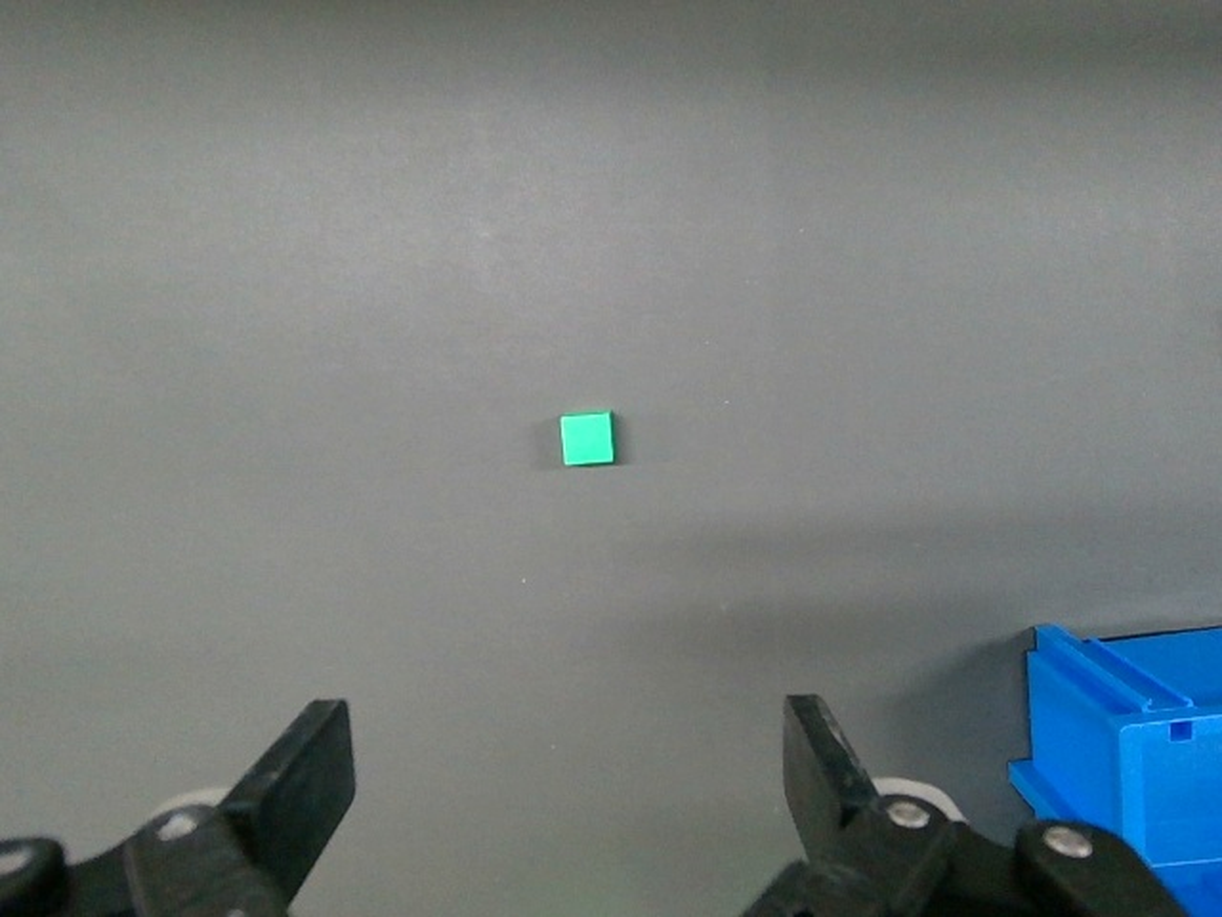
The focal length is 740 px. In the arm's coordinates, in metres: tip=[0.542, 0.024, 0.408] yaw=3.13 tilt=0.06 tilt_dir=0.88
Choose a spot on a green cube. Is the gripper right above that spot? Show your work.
Green cube: pixel (587, 434)
Going straight down, the gripper lands at: (623, 475)
Error right in the image ≈ -0.025 m
Error up in the image ≈ 0.036 m
Image right, in the arm's axes = (cos(yaw), sin(yaw)) = (cos(3.13), sin(3.13)) = (-1.000, 0.012)
Image up, in the arm's axes = (-sin(yaw), cos(yaw)) = (-0.012, -1.000)
Move = error right × image right + error up × image up = -0.025 × (-1.000, 0.012) + 0.036 × (-0.012, -1.000) = (0.025, -0.036) m
Target = tip + move = (0.542, 0.024) + (0.025, -0.036) = (0.567, -0.012) m
Distance to move = √(0.025² + (-0.036)²) = 0.044 m
Lined up (within 0.02 m)? 0.044 ≥ 0.02, so no
